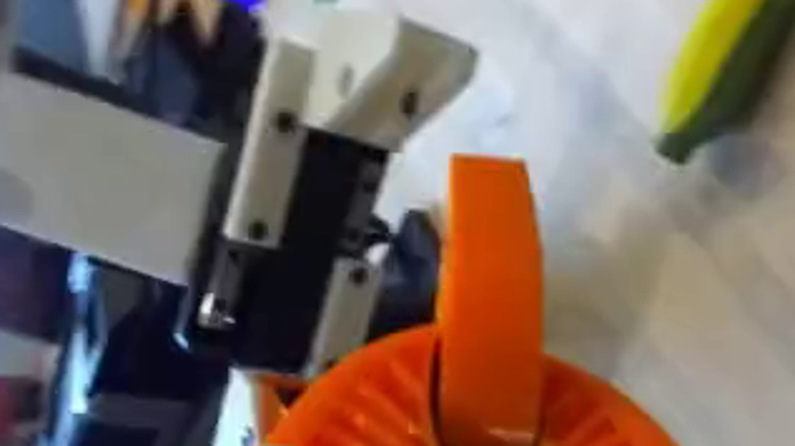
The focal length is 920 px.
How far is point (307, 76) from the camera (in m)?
0.31
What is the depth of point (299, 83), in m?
0.32
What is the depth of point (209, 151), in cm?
34.4
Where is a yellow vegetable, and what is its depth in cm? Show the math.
Location: (731, 43)
Edge pixels: (684, 34), (774, 72)
Apparent size = √((774 − 684)² + (72 − 34)²) = 98 px
True size ≈ 4.0 cm
Distance from the camera = focal length × true size / apparent size = 920 × 4.0 / 98 = 37.6 cm
